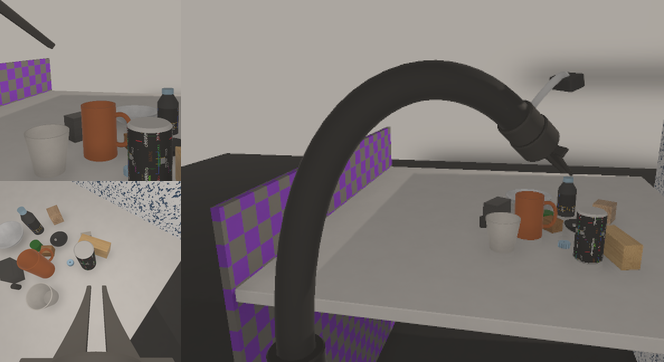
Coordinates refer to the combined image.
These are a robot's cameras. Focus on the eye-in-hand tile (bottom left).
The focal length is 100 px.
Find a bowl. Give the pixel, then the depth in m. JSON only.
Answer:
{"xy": [59, 238], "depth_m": 0.491}

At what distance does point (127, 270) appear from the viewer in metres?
0.408

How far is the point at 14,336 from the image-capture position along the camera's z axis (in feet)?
1.266

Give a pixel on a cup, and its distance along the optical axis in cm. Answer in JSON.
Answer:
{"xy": [41, 296], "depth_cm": 40.0}

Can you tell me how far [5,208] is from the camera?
59.9 centimetres

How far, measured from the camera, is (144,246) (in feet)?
1.412

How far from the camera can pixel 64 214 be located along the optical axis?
539 millimetres

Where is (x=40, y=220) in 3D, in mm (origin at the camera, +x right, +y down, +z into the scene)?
(-257, -265, 545)

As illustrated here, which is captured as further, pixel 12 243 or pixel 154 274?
pixel 12 243

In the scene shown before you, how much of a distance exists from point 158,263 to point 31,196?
0.760 metres

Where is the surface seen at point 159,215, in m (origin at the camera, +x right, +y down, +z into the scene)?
(0.330, -0.266, 0.462)

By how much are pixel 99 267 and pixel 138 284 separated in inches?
6.63

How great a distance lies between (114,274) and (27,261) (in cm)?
33.4

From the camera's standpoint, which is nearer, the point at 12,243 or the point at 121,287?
the point at 121,287

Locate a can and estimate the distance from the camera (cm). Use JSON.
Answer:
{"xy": [85, 255], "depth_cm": 31.6}

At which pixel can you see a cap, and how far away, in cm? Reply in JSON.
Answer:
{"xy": [15, 286], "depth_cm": 41.5}

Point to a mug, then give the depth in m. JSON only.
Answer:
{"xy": [41, 265], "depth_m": 0.359}

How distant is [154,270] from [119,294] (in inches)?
6.93

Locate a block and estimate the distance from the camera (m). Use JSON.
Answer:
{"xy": [98, 245], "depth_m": 0.391}

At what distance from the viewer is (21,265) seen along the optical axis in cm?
35.7

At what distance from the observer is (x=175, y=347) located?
3.108ft

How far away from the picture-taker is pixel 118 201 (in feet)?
1.841
